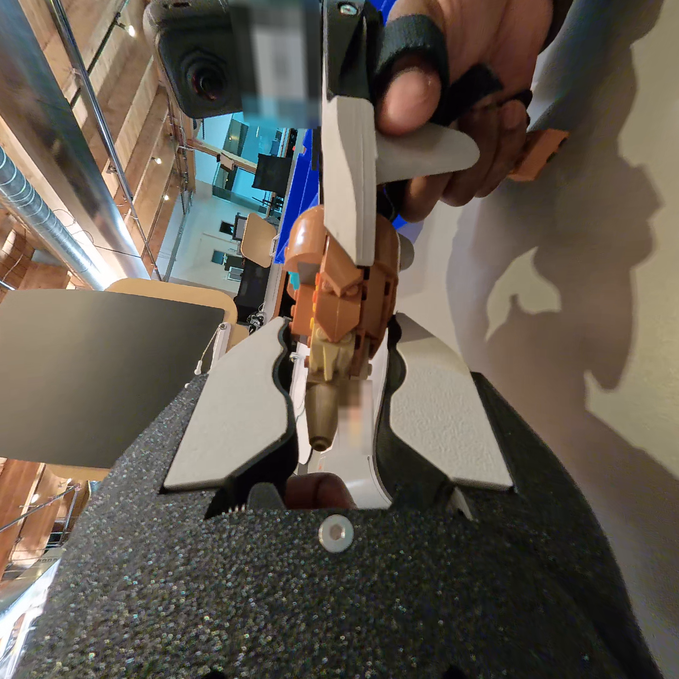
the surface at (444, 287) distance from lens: 23 centimeters
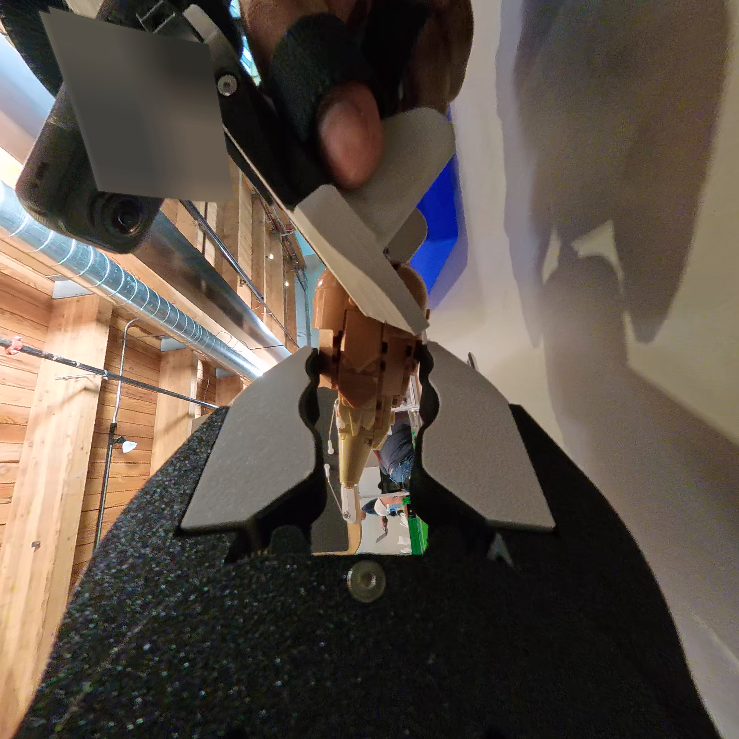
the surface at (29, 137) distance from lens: 172 centimeters
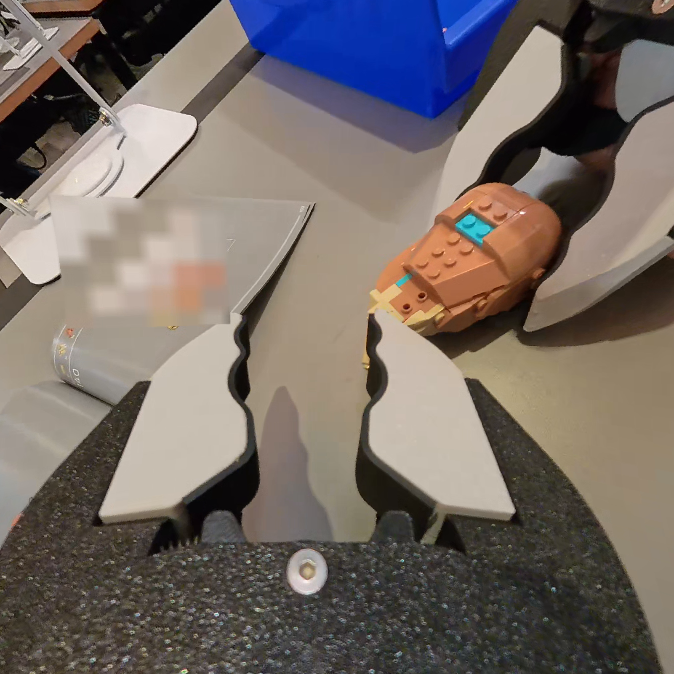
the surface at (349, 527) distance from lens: 15 centimeters
